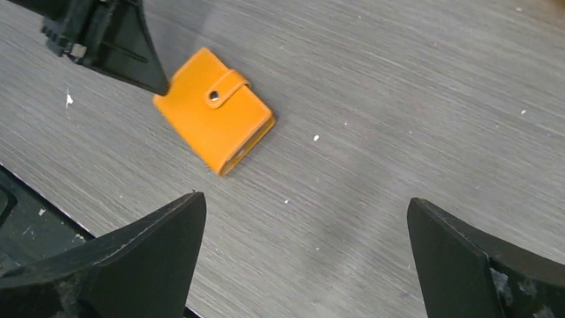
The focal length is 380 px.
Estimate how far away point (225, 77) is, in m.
0.34
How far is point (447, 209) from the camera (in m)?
0.31
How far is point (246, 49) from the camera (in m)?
0.37
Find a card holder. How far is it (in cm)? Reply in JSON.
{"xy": [213, 111], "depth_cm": 34.0}
